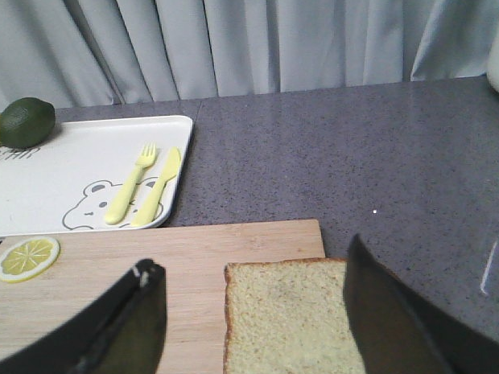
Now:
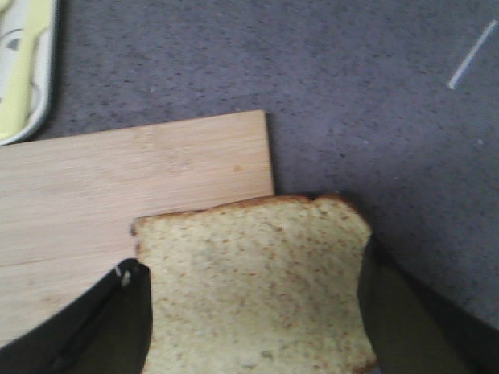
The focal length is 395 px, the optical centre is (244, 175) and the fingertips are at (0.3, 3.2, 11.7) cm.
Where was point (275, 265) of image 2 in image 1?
[331, 298]
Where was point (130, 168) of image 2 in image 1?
[223, 245]
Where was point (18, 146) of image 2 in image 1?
[147, 230]
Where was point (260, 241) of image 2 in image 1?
[318, 283]
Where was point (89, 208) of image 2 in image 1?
[192, 266]
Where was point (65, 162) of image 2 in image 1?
[178, 239]
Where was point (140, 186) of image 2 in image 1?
[229, 255]
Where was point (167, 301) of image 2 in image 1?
[247, 314]
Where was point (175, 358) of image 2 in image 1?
[253, 351]
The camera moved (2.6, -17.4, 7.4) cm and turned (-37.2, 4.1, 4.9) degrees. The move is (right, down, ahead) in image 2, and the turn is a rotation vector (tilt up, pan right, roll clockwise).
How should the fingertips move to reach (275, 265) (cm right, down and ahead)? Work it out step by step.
Same point in image 1: (331, 298)
Lens distortion: small
Without the rotation = (331, 298) rotated by (37.2, -4.1, -4.9) degrees = (301, 25)
Shift in y = 25 - 265 = -240 px
Pixels from centre = 25 - 175 = -150 px
Depth = (focal length * move down - pixels from centre * move ahead) / shift = (395 * (-17.4) - (-150) * 7.4) / (-240) = (-6873 - (-1110)) / (-240) = -5763 / (-240) = 24.0 cm
Right of the camera = (x - centre x) * depth / focal length = (275 - 244) * 24.0 / 395 = 1.9 cm
Down from the camera = (y - centre y) * depth / focal length = (265 - 175) * 24.0 / 395 = 5.5 cm
From the fingertips = (right, down, depth) - fingertips = (1.9, 5.5, 24.0) - (0.3, 3.2, 11.7) = (1.6, 2.3, 12.3) cm
Would the fingertips close on that exact spot? no
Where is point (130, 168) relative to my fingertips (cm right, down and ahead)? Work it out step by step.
Same point in image 1: (223, 245)
Lens distortion: small
Without the rotation = (223, 245) rotated by (37.2, -4.1, -4.9) degrees = (184, -25)
Shift in y = -25 - 168 = -193 px
Pixels from centre = -25 - 175 = -200 px
Depth = (focal length * move down - pixels from centre * move ahead) / shift = (395 * (-17.4) - (-200) * 7.4) / (-193) = (-6873 - (-1480)) / (-193) = -5393 / (-193) = 27.9 cm
Right of the camera = (x - centre x) * depth / focal length = (130 - 244) * 27.9 / 395 = -8.1 cm
Down from the camera = (y - centre y) * depth / focal length = (168 - 175) * 27.9 / 395 = -0.5 cm
From the fingertips = (right, down, depth) - fingertips = (-8.1, -0.5, 27.9) - (0.3, 3.2, 11.7) = (-8.4, -3.7, 16.2) cm
Would the fingertips close on that exact spot? no
